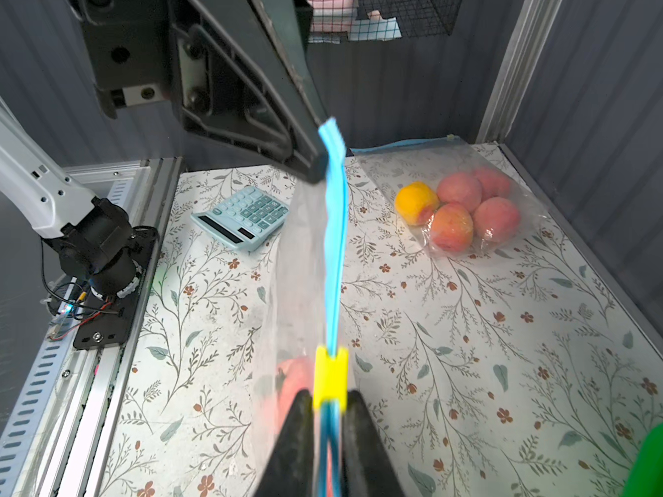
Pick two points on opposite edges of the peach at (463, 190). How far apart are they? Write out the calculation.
True size ≈ 6.8 cm
Endpoints: (440, 181), (480, 197)
Apparent size = √((480 − 440)² + (197 − 181)²) = 43 px
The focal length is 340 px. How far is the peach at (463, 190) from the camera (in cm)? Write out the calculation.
Distance = focal length × true size / apparent size = 340 × 6.8 / 43 = 53.8 cm
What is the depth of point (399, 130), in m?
0.78
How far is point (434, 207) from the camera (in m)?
0.55
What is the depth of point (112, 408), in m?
0.42
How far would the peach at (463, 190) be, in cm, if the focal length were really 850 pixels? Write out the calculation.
Distance = focal length × true size / apparent size = 850 × 6.8 / 43 = 134.4 cm
